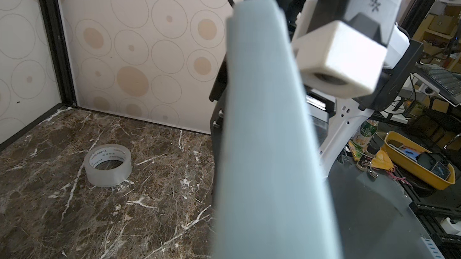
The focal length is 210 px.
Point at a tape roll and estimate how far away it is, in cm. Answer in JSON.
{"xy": [111, 152], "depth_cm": 55.9}
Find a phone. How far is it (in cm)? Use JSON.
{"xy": [439, 169], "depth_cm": 111.1}
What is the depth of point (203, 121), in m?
0.818
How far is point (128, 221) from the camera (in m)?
0.464
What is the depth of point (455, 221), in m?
0.751
